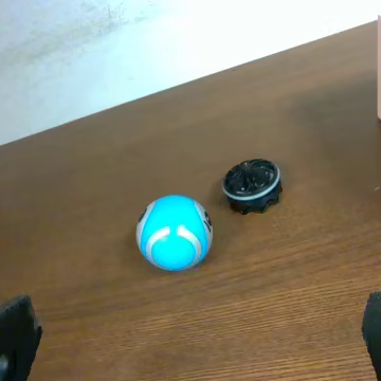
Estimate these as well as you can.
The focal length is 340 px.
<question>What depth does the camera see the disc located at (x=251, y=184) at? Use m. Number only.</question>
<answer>0.304</answer>
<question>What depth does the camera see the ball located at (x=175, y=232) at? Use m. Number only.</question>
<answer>0.250</answer>
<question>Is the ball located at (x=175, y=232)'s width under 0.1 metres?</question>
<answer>yes</answer>
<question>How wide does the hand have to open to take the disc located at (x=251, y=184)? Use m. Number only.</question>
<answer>0.052</answer>
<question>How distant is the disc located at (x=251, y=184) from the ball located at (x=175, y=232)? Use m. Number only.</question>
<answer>0.090</answer>
